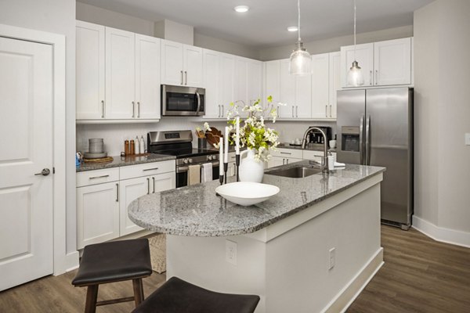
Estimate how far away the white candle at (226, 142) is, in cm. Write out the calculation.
Edges: (227, 126), (225, 163)
True size ≈ 22.7 cm
Size in pixels = √((227 − 225)² + (163 − 126)²) = 37 px
Focal length ≈ 340 px
Depth = focal length × true size / size in pixels = 340 × 22.7 / 37 = 208.6 cm
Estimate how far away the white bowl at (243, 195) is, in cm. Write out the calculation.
Edges: (215, 189), (279, 192)
True size ≈ 36.7 cm
Size in pixels = √((279 − 215)² + (192 − 189)²) = 64 px
Depth = focal length × true size / size in pixels = 340 × 36.7 / 64 = 195.0 cm
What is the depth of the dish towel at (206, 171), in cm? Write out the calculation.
Edges: (206, 162), (206, 181)
True size ≈ 24.1 cm
Size in pixels = 181 − 162 = 19 px
Depth = focal length × true size / size in pixels = 340 × 24.1 / 19 = 431.3 cm
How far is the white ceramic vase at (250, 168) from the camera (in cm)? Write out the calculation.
Edges: (251, 149), (252, 182)
True size ≈ 22.2 cm
Size in pixels = √((252 − 251)² + (182 − 149)²) = 33 px
Depth = focal length × true size / size in pixels = 340 × 22.2 / 33 = 228.7 cm
